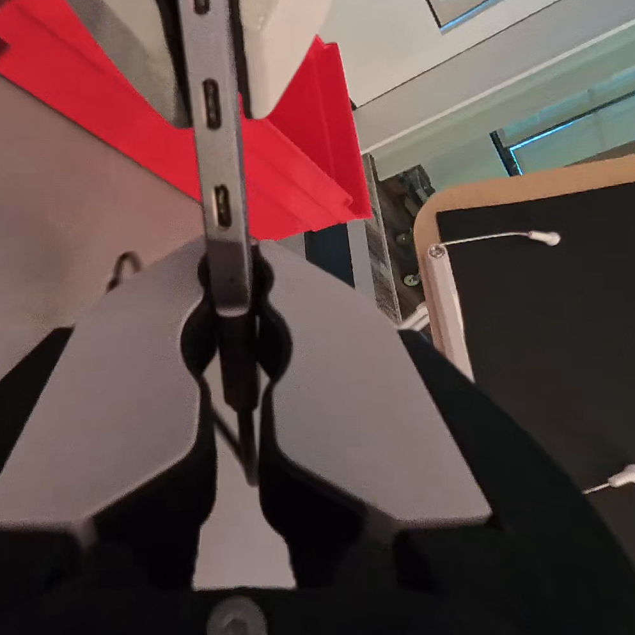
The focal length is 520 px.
[request] If I'm looking through this camera, how far away is the hub at (215, 70)?
[reply] ~8.1 centimetres
[request] Measure the black plug at (236, 366) to the hub at (215, 70), straight line.
[reply] ~5.8 centimetres
[request] Has the spot at (538, 321) got more than 80 centimetres of space between it and the camera? Return a boolean.
[reply] false
